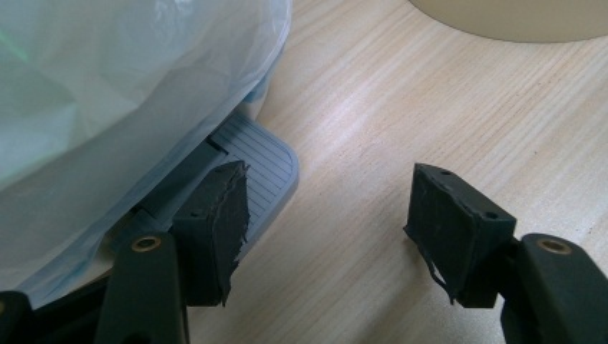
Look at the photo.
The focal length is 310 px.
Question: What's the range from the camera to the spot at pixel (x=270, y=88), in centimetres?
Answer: 15.0

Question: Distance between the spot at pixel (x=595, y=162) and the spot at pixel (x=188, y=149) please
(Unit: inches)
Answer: 5.6

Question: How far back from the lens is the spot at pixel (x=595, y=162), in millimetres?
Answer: 113

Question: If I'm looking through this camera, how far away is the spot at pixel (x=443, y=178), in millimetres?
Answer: 84

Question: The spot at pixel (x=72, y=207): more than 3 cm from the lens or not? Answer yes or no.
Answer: Yes.

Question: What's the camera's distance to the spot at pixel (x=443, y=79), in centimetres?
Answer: 13.9

